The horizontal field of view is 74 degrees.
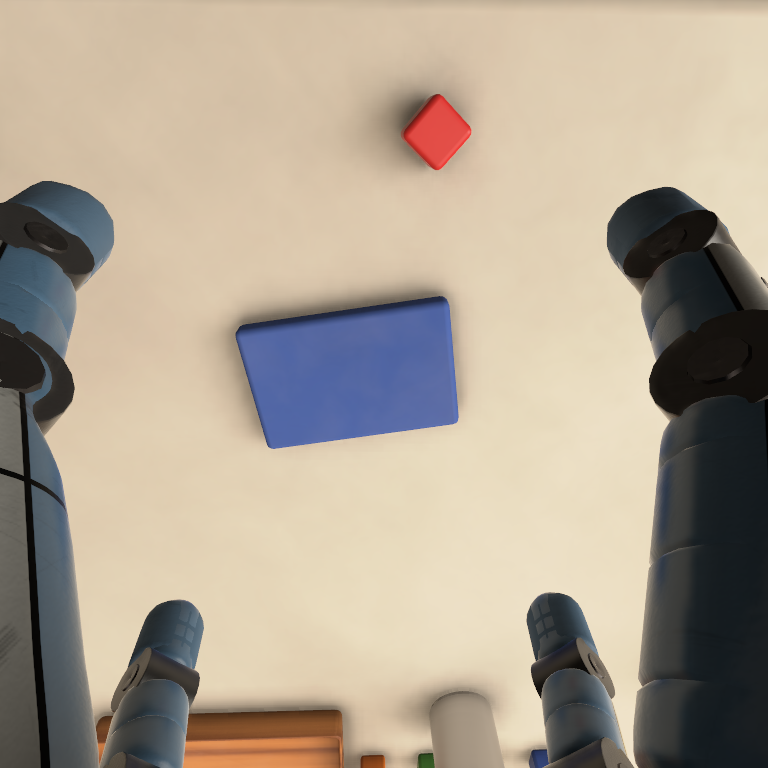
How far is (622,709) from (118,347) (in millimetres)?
665

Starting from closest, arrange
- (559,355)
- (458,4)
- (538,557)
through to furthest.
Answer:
(458,4), (559,355), (538,557)

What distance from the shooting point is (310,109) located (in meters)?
0.304

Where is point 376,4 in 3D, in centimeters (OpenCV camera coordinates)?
(-0.4, -21.1, 28.2)

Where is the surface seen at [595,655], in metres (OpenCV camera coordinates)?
(0.061, 0.079, 0.147)

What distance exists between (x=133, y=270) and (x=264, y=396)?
12.2 centimetres

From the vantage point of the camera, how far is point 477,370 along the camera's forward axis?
1.270 ft

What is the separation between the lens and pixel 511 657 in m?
0.545

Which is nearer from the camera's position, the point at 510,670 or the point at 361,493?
the point at 361,493

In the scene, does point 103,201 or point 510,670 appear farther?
point 510,670

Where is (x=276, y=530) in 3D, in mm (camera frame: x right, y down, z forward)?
(-96, 130, 452)

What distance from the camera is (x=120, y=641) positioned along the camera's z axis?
1.676 ft

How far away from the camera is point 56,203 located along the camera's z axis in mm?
92

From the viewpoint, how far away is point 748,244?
0.351m

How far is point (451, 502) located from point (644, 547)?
0.196m

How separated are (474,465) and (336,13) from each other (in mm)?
327

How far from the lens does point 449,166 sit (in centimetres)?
32.1

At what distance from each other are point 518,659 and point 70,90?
0.624 m

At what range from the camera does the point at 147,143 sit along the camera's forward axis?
30.9cm

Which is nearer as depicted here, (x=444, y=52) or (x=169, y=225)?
(x=444, y=52)

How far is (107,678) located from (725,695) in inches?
25.81

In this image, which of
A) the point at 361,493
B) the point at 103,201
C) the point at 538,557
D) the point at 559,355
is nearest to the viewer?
the point at 103,201

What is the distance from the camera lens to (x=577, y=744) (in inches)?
4.57
